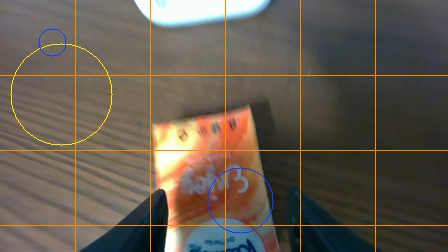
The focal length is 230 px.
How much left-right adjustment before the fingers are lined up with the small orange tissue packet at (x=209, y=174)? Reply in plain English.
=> For the fingers to line up with the small orange tissue packet at (x=209, y=174), the hand should shift 0.5 centimeters to the left.
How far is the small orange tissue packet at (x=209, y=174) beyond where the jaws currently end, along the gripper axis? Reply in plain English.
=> Depth-wise, along the approach, the small orange tissue packet at (x=209, y=174) lies in front of the fingers by 1.0 centimeters.
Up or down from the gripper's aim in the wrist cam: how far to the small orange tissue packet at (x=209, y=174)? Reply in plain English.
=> From the hand camera's perspective, the small orange tissue packet at (x=209, y=174) is offset from the gripper centerline by 0.9 centimeters up.
